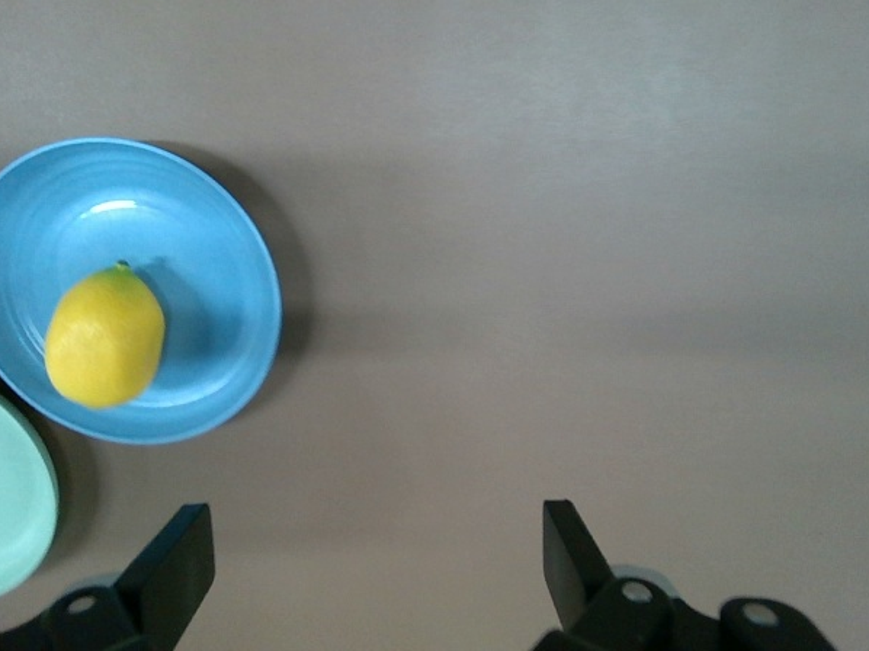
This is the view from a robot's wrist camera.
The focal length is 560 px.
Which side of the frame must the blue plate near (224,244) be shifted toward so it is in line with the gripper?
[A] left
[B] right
B
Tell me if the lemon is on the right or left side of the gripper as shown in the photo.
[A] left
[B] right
A
